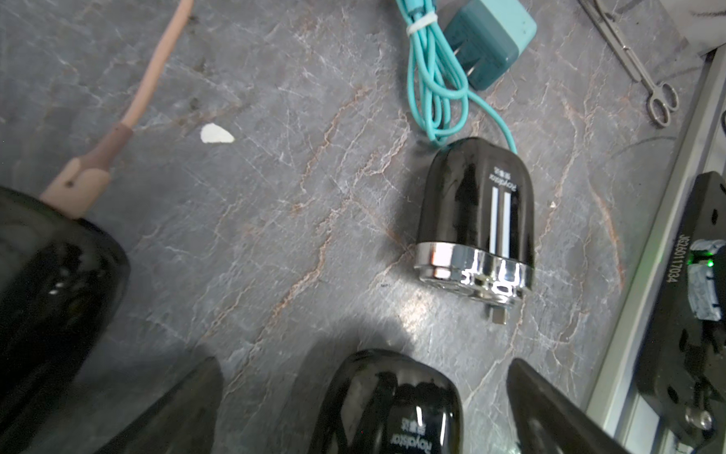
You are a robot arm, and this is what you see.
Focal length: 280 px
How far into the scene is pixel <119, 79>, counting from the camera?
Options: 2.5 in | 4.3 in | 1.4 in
4.3 in
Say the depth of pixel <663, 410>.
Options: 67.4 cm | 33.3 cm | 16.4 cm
16.4 cm
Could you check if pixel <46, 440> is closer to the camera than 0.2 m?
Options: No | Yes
Yes
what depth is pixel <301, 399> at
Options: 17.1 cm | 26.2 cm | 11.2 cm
11.2 cm
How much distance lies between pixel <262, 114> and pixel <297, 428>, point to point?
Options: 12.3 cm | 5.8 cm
12.3 cm
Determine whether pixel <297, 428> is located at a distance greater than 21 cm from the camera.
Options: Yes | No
No
